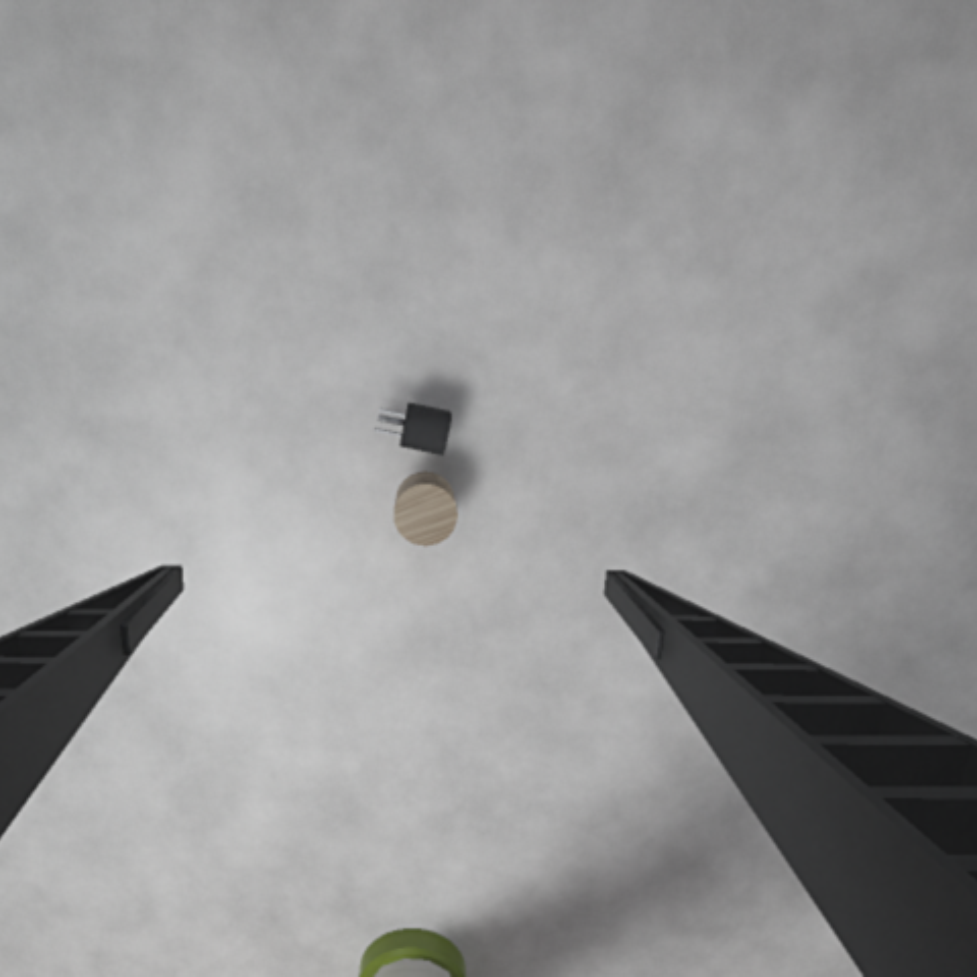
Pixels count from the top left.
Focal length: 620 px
How far left/right must the TCP travel to sit in line with the plug?

1.4cm to the right.

What is the depth value of the plug?

37.7cm.

In end-effector terms, how much left/right and up/down until the tool tip points at pixel (833,151)?

26.0cm to the right, then 15.4cm up.

From the jaws, how far left or right is the cylinder?

1.6cm to the right.

